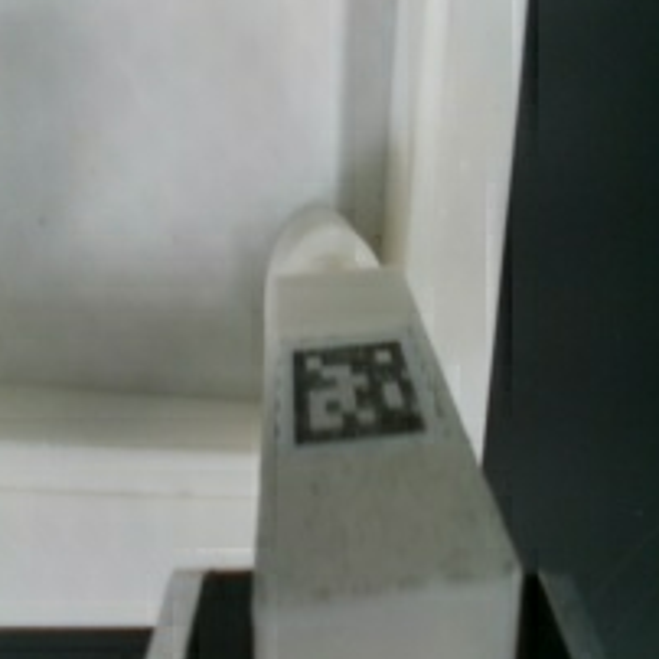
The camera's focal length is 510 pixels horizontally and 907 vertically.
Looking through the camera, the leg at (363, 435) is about 8.1 cm away.
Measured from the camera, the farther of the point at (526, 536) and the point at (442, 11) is the point at (526, 536).
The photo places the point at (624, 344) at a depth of 18.6 cm.
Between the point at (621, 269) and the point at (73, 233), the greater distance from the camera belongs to the point at (621, 269).
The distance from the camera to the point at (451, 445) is 7.5 cm.
